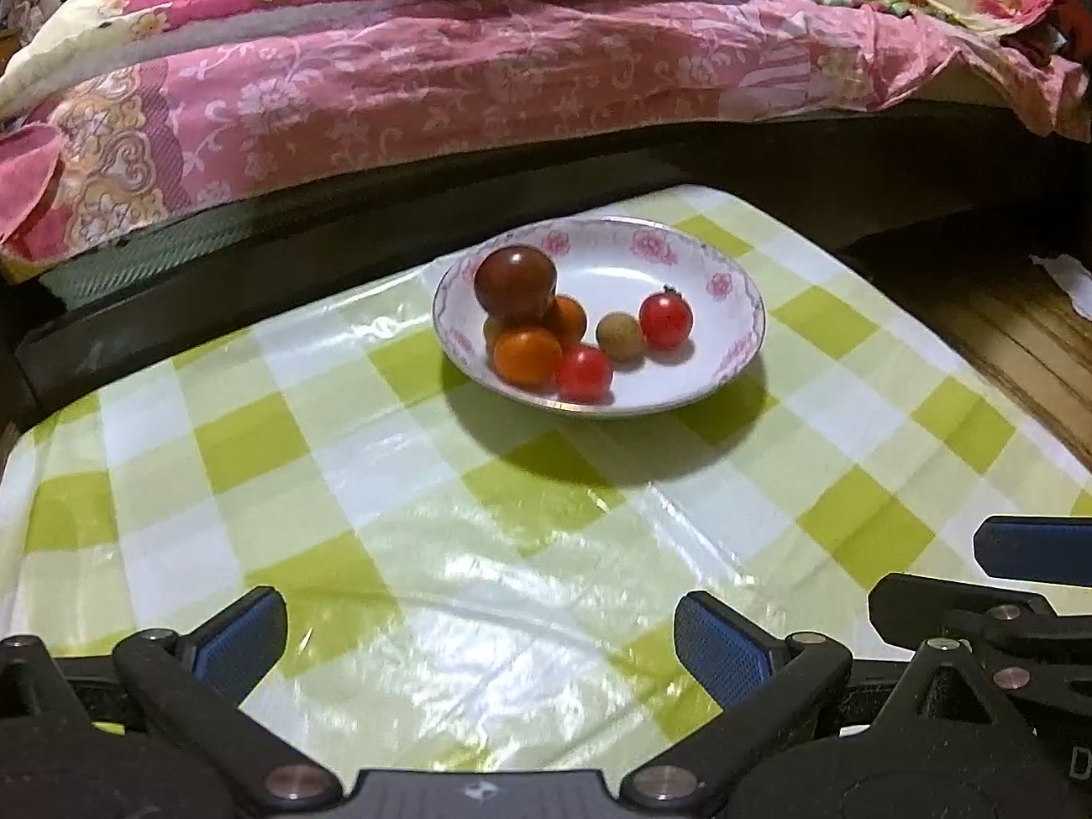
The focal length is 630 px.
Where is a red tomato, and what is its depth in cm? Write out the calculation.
Pixel: (664, 316)
Opposite edges: (652, 295), (679, 346)
Span in pixels = sqrt((679 - 652)**2 + (346 - 295)**2) = 58 px
Actual span ~ 3.0 cm
Depth = focal length * actual span / span in pixels = 630 * 3.0 / 58 = 32.6 cm
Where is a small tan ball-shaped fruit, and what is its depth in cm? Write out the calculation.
Pixel: (622, 343)
Opposite edges: (613, 313), (627, 362)
Span in pixels = sqrt((627 - 613)**2 + (362 - 313)**2) = 51 px
Actual span ~ 2.7 cm
Depth = focal length * actual span / span in pixels = 630 * 2.7 / 51 = 33.4 cm
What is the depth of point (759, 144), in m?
0.462
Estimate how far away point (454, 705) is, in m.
0.215
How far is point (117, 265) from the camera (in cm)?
35.1
